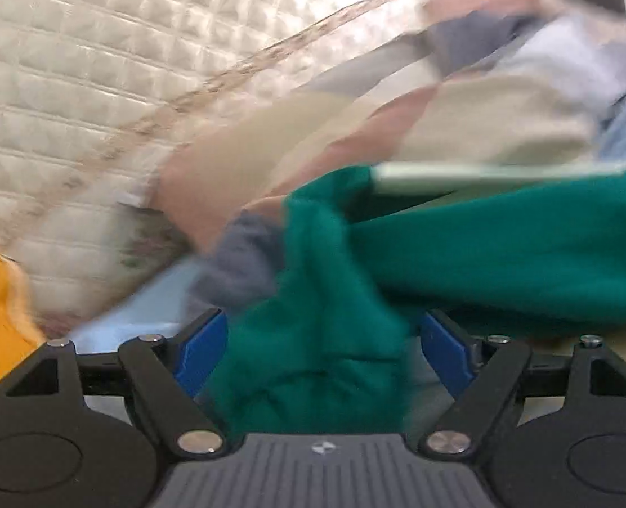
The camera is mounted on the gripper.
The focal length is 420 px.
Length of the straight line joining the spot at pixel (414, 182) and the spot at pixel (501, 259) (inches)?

2.4 inches

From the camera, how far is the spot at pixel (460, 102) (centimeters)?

27.3 centimeters

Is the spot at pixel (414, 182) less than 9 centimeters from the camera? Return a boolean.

false

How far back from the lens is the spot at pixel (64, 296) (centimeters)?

45.7 centimeters

